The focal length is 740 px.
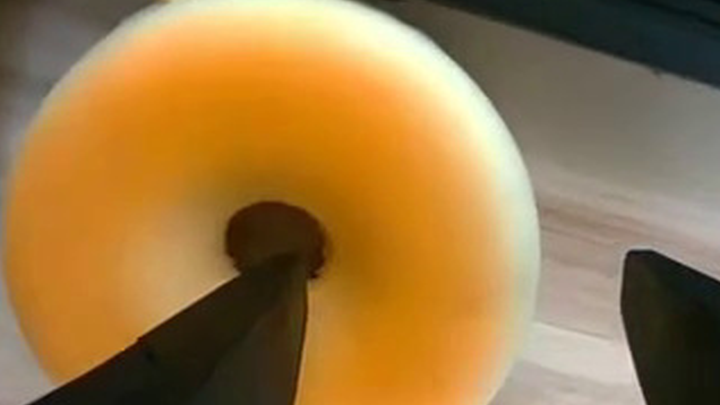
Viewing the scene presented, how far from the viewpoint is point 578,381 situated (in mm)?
143

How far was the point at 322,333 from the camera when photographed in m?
0.112

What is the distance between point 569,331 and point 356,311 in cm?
5.1

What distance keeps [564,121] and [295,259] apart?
57mm

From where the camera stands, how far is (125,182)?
0.342 feet

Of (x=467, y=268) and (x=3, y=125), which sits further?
(x=3, y=125)

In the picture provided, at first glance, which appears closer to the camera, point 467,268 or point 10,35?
point 467,268

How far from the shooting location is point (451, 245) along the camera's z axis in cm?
10.5

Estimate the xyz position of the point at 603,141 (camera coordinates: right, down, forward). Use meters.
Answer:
(0.044, -0.011, 0.130)

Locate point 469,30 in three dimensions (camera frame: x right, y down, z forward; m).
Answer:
(0.019, -0.030, 0.125)

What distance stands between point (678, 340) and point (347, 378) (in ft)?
0.157

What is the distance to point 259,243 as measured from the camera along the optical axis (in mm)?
108

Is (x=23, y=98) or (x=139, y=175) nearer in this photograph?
(x=139, y=175)

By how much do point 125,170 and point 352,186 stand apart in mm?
32

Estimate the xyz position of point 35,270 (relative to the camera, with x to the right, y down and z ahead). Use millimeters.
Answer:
(-46, 10, 108)

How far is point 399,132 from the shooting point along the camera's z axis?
3.99 inches

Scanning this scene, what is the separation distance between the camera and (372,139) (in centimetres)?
10.2

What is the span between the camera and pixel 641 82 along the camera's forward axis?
126 mm

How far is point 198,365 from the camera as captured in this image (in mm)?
71
